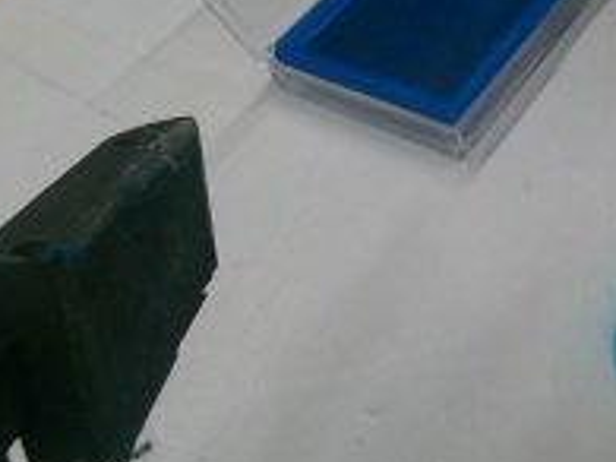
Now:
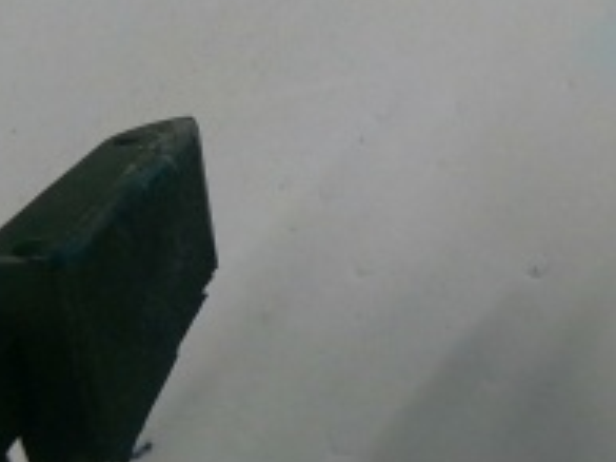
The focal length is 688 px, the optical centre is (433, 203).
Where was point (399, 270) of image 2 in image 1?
out of view
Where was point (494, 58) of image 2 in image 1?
[479, 349]
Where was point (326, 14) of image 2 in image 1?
[323, 297]
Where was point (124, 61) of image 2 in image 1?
hidden
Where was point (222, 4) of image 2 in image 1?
[226, 284]
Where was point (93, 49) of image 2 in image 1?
hidden
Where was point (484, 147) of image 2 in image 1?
[473, 450]
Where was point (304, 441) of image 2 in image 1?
out of view
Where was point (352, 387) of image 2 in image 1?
out of view
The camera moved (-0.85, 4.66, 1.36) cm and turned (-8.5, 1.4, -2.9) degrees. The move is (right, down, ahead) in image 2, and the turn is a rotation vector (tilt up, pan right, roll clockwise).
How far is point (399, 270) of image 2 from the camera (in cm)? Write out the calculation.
Same point in image 1: out of view, so can't triangulate
Estimated depth ~ 14.3 cm
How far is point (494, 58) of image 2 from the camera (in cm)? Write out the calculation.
Same point in image 1: (479, 349)
Lens distortion: small
With the camera's turn undone = (479, 349) rotated by (8.5, -1.4, 2.9) degrees = (457, 246)
Disparity in y = 246 - 58 = 188 px
Pixels from centre = 246 - 203 = 43 px
Depth = (focal length * move down - pixels from centre * move ahead) / disparity = (688 * 4.66 - 43 * 1.36) / 188 = (3206.08 - 58.48) / 188 = 3147.6 / 188 = 16.7 cm
